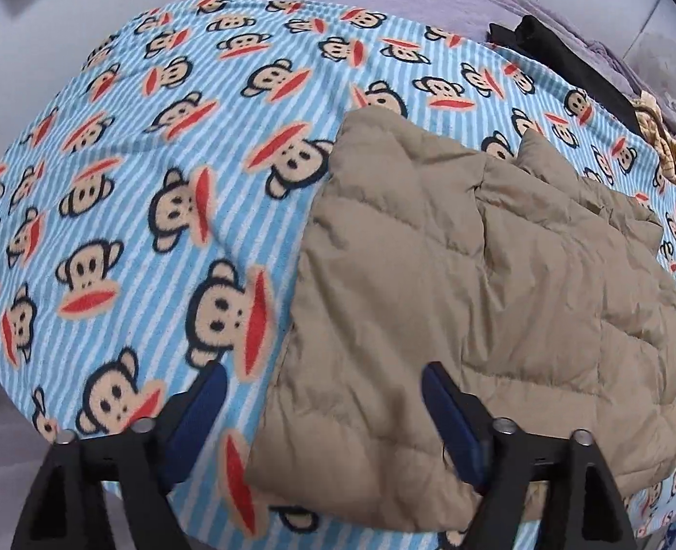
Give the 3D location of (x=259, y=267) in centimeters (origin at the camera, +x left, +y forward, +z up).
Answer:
(5.9, 22.3, 0.6)

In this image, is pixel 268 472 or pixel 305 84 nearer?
pixel 268 472

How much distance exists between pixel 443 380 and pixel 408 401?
0.067 m

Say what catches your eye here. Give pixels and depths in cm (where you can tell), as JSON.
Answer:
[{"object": "blue striped monkey-print blanket", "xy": [151, 157], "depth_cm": 24.1}, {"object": "black garment", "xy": [558, 50]}, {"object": "yellowish patterned cloth", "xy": [660, 142]}, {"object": "tan quilted puffer coat", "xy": [490, 303], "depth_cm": 18.5}]

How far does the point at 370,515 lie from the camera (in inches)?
5.27

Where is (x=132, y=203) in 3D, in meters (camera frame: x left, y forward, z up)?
(0.189, 0.225, 0.069)

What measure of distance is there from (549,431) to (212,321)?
272 mm

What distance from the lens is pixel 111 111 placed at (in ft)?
0.859

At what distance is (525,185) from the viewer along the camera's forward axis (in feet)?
0.701

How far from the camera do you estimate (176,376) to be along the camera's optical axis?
0.602 feet

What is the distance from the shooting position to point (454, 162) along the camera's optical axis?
0.214 m

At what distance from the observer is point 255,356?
0.658 ft

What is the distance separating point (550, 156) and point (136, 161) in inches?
17.53

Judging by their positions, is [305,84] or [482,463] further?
[305,84]

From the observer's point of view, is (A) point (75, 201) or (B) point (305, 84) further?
(B) point (305, 84)

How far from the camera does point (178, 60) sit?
0.981 ft

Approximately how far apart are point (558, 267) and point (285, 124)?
0.281m

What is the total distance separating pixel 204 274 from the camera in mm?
218
